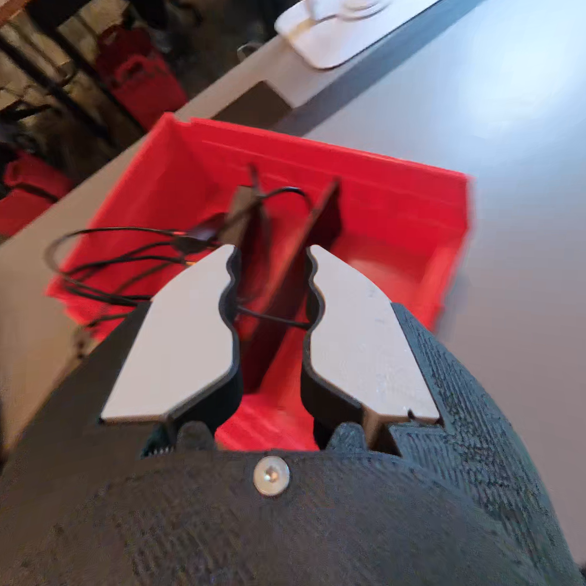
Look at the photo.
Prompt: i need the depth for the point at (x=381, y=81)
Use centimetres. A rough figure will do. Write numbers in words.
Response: Thirty-five centimetres

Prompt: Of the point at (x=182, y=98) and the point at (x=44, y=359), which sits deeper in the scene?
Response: The point at (x=182, y=98)

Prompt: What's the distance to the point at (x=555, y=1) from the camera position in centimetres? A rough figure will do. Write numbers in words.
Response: Thirty-two centimetres

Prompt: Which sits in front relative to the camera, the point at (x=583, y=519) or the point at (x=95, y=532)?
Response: The point at (x=95, y=532)

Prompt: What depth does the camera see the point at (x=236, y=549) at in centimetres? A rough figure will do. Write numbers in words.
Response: Four centimetres

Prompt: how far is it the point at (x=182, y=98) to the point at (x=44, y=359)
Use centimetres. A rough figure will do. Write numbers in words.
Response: One hundred sixty-three centimetres

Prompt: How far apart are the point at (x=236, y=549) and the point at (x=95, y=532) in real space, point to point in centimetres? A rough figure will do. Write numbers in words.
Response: Two centimetres

